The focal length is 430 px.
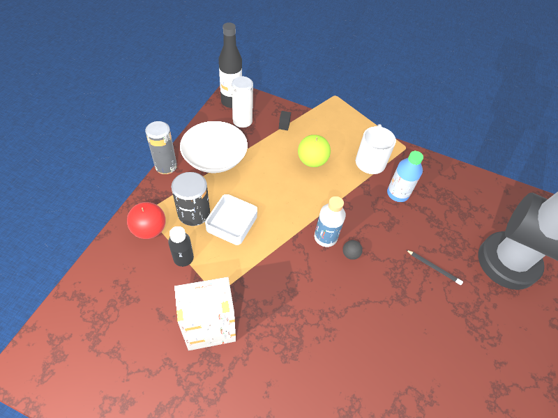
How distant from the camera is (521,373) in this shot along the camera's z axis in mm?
837

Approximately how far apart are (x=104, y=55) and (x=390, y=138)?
84.65 inches

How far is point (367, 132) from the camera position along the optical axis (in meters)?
1.065

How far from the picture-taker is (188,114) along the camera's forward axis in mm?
2350

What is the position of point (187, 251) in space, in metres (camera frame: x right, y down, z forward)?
(-0.186, 0.086, 0.877)

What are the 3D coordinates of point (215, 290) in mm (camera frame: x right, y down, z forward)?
(-107, 138, 722)

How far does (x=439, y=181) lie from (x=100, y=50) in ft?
7.561

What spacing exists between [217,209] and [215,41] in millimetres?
2064

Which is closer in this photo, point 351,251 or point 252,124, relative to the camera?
point 351,251

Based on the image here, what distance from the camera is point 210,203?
1012mm

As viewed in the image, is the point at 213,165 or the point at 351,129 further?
the point at 351,129

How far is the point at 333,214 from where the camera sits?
87.9 centimetres

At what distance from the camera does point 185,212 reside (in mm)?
928

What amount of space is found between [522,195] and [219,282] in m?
0.819

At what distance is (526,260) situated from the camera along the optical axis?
0.885m

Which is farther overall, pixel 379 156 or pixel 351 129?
pixel 351 129

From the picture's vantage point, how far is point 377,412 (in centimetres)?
78.0

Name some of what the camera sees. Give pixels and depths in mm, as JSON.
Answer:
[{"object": "bottle", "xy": [229, 63], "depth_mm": 1082}, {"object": "box", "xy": [206, 313], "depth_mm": 699}, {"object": "can", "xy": [242, 101], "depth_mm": 1079}]
